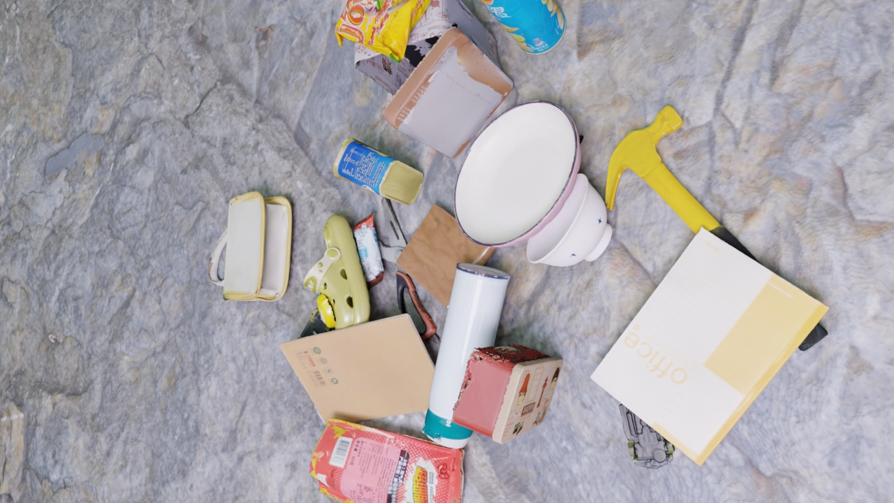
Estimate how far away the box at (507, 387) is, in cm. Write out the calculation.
Edges: (524, 346), (493, 440)
True size ≈ 11.2 cm
Size in the image = √((524 - 493)² + (440 - 346)²) = 99 px
Focal length ≈ 640 px
Depth = focal length × true size / size in the image = 640 × 11.2 / 99 = 72.4 cm
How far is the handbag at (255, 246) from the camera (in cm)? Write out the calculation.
Edges: (250, 191), (250, 300)
True size ≈ 17.1 cm
Size in the image = 300 - 191 = 109 px
Depth = focal length × true size / size in the image = 640 × 17.1 / 109 = 100.4 cm
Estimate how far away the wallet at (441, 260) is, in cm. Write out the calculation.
Edges: (424, 217), (484, 264)
True size ≈ 10.0 cm
Size in the image = √((484 - 424)² + (264 - 217)²) = 76 px
Depth = focal length × true size / size in the image = 640 × 10.0 / 76 = 84.2 cm
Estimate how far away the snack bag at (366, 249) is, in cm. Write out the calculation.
Edges: (362, 220), (375, 284)
True size ≈ 9.2 cm
Size in the image = √((375 - 362)² + (284 - 220)²) = 65 px
Depth = focal length × true size / size in the image = 640 × 9.2 / 65 = 90.6 cm
